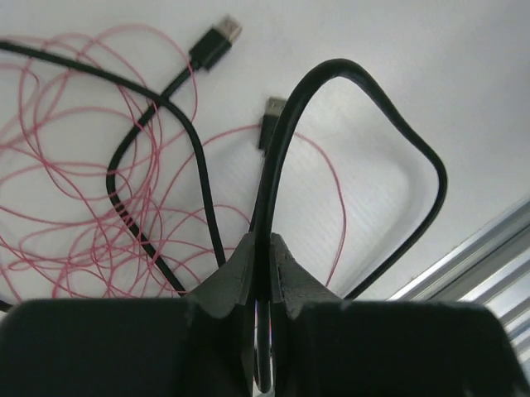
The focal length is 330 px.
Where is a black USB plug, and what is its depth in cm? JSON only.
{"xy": [214, 45], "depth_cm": 22.4}
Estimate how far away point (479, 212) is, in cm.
26.6
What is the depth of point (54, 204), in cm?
24.5
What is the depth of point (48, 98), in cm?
23.2
